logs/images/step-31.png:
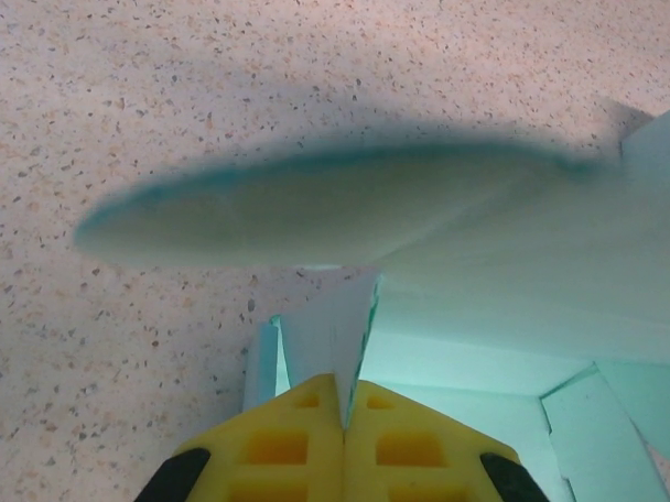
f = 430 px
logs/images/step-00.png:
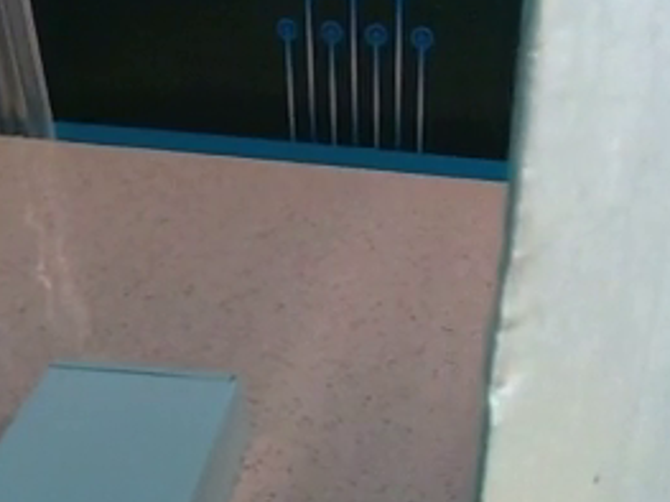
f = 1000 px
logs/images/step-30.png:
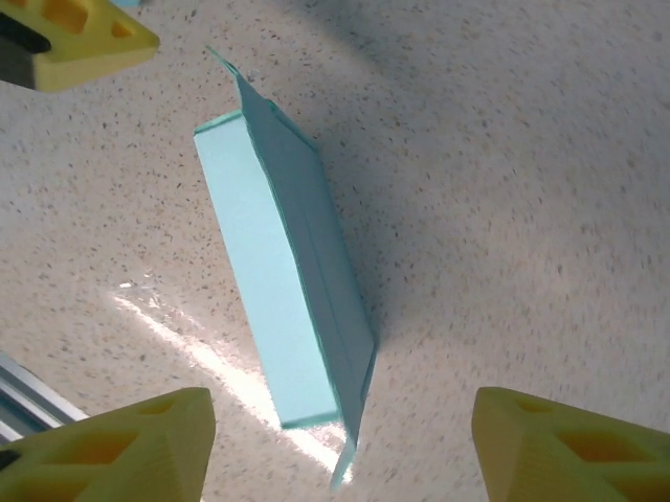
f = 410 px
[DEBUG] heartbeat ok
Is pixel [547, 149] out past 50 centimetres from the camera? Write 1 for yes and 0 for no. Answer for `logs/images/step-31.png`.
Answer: 0
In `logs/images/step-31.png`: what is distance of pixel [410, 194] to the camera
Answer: About 21.8 centimetres
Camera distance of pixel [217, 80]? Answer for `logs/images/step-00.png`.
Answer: About 85.2 centimetres
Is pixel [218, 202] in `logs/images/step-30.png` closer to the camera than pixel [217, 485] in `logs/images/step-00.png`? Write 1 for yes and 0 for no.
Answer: 1
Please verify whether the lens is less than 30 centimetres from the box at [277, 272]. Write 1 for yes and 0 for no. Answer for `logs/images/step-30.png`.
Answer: 1
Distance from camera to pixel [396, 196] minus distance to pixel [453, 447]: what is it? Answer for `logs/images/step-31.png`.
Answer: About 15.2 centimetres
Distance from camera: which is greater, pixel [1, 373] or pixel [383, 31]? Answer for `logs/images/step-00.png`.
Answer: Pixel [383, 31]
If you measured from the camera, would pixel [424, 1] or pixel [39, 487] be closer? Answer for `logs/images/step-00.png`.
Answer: Pixel [39, 487]
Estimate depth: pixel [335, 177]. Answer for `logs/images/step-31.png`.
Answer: About 21.8 centimetres
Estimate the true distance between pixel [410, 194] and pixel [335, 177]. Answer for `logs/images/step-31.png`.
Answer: About 3.9 centimetres
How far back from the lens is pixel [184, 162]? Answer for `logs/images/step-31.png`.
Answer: About 20.1 centimetres
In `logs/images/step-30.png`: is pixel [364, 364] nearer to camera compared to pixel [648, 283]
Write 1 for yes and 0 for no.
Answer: 1
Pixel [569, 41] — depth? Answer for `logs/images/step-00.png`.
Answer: About 7.3 centimetres
